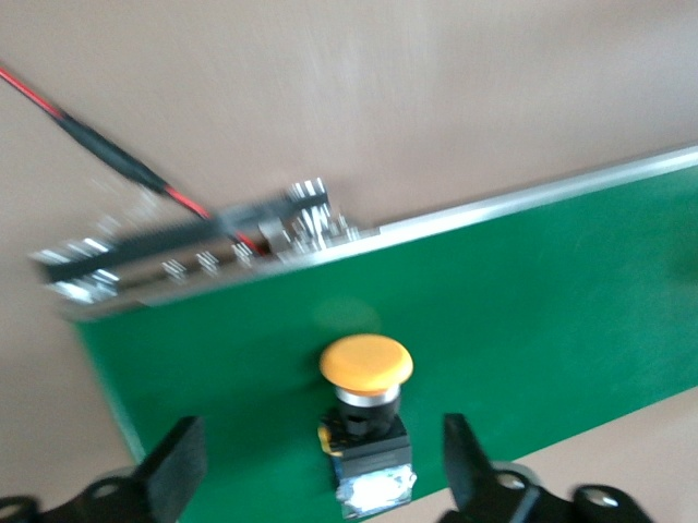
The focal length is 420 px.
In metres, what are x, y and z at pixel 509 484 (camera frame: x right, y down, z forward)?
(0.039, 0.054, 0.103)

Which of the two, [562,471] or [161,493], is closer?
[161,493]

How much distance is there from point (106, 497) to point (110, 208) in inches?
6.29

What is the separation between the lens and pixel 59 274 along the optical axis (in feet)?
0.526

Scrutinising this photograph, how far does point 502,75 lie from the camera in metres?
0.257

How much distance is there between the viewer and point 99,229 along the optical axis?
21.9cm

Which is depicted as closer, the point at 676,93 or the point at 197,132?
the point at 197,132

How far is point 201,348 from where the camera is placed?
0.595ft

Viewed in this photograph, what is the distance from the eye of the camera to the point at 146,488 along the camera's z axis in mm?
112

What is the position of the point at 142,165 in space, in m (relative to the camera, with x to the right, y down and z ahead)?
(-0.106, -0.051, 0.212)

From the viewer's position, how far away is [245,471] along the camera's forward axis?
201 millimetres

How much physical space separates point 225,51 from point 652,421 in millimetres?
455

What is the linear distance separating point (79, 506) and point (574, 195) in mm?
228

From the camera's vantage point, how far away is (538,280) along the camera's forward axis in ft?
0.715

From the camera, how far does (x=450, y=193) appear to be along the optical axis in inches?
10.57

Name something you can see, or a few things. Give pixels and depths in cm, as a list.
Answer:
- conveyor belt (546, 317): 22.5 cm

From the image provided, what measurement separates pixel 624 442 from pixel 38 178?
0.482 m

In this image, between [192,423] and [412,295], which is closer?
[192,423]
